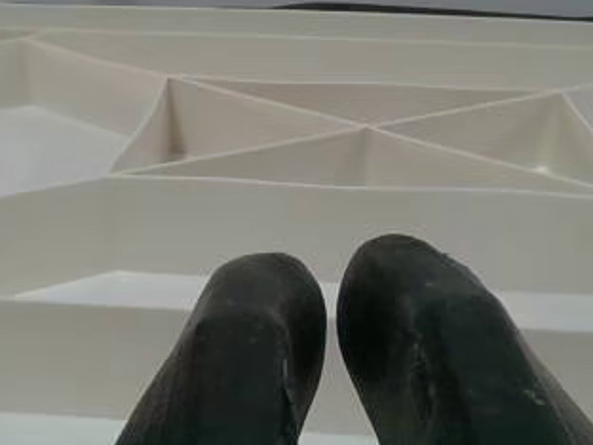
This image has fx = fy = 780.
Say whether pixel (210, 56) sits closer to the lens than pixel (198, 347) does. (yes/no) no
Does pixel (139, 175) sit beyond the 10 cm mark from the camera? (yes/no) yes
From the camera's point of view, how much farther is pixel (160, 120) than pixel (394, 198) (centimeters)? 6.8 cm
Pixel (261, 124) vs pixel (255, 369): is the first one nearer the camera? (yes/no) no
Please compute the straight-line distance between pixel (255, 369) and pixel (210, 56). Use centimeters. 35.3 cm
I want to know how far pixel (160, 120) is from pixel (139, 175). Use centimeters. 8.0 cm
